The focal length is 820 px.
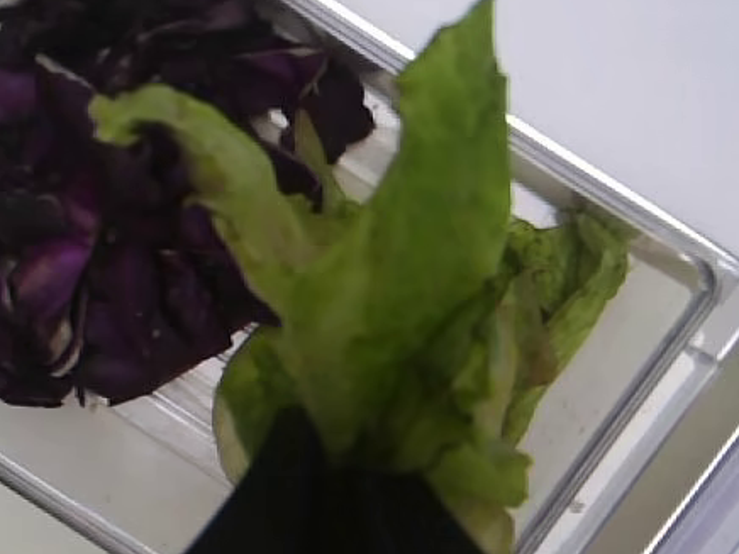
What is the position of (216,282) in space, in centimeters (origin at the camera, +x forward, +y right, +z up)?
(22.3, -4.2, -0.1)

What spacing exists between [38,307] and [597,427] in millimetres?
159

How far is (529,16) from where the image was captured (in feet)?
0.74

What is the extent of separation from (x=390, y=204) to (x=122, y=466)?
0.18m

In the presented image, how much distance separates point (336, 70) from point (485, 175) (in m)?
0.13

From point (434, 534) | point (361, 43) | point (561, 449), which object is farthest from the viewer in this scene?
point (561, 449)

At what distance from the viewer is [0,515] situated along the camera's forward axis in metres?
0.25

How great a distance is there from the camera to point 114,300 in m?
0.22

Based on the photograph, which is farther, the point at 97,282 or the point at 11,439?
the point at 11,439

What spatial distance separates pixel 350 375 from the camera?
0.10m

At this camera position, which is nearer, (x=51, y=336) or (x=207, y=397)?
(x=51, y=336)

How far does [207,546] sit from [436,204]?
47mm

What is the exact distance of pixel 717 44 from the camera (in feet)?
0.73

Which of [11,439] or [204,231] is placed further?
[11,439]

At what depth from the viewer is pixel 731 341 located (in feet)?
0.75

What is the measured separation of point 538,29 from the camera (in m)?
0.23

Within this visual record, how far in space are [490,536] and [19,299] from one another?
17.0 centimetres

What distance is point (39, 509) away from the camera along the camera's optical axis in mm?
252

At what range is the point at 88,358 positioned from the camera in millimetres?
226

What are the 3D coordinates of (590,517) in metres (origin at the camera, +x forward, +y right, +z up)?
(0.244, 0.063, -0.069)

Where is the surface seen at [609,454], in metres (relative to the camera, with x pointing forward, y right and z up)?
(0.242, 0.068, -0.051)

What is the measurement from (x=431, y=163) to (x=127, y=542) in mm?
54

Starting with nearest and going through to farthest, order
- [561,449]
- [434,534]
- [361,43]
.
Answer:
[434,534], [361,43], [561,449]
